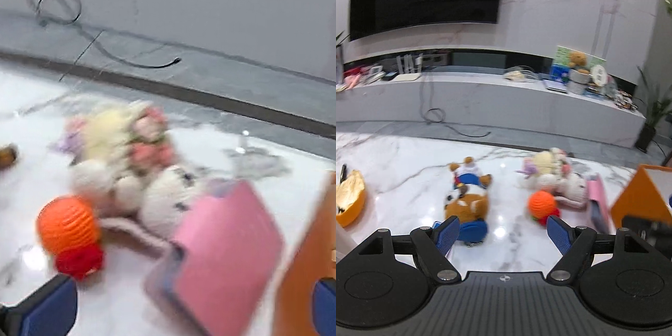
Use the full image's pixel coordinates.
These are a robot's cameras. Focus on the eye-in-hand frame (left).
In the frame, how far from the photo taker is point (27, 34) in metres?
1.297

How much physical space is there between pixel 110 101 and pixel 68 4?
97.2 cm

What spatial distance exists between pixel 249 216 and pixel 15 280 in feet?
0.535

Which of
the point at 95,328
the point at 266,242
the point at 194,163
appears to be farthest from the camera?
the point at 194,163

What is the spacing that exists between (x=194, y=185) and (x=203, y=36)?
1.018 m

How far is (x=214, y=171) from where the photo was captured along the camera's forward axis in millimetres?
390

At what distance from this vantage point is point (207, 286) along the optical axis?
261mm

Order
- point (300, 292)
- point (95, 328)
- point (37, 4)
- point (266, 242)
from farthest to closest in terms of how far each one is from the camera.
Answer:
point (37, 4) > point (266, 242) > point (95, 328) > point (300, 292)

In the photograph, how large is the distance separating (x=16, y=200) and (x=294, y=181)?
0.747 feet

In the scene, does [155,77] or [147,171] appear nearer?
[147,171]

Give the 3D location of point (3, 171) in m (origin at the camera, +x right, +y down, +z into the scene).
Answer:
(-0.135, 0.002, 0.373)

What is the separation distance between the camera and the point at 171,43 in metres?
1.301

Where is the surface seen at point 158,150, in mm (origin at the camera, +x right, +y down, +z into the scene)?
(-6, -11, 312)

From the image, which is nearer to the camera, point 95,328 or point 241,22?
point 95,328

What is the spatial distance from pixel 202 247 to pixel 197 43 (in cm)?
108.2

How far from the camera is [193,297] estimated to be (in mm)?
252

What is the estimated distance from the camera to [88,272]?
29.0 centimetres

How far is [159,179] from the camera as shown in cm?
31.0

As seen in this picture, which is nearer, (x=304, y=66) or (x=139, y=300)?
(x=139, y=300)

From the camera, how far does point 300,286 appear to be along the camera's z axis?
9.45 inches

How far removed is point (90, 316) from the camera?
290 mm

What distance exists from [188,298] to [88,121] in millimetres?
145

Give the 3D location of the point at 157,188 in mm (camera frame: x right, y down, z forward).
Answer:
(-7, 13, 306)
